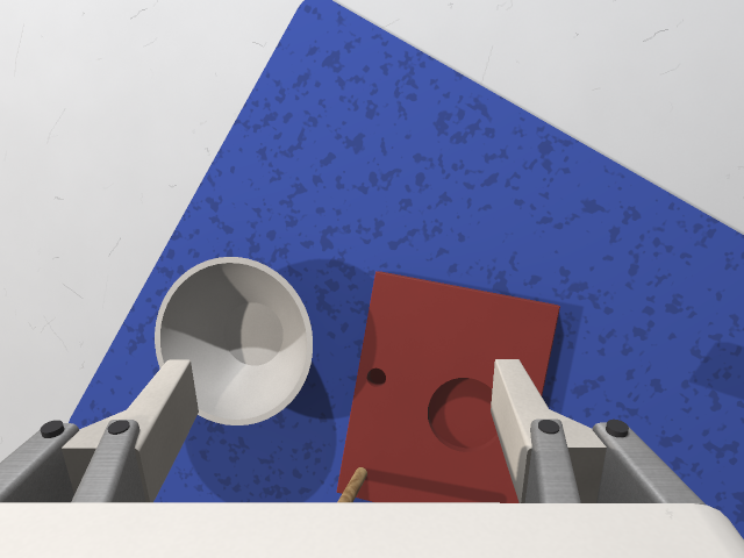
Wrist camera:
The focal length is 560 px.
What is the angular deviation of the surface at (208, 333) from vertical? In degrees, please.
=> 48 degrees
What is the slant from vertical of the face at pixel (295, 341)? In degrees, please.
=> 44 degrees
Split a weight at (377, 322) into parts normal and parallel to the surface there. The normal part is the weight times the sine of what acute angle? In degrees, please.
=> 90 degrees
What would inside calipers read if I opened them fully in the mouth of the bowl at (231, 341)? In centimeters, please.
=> 7.5 centimetres
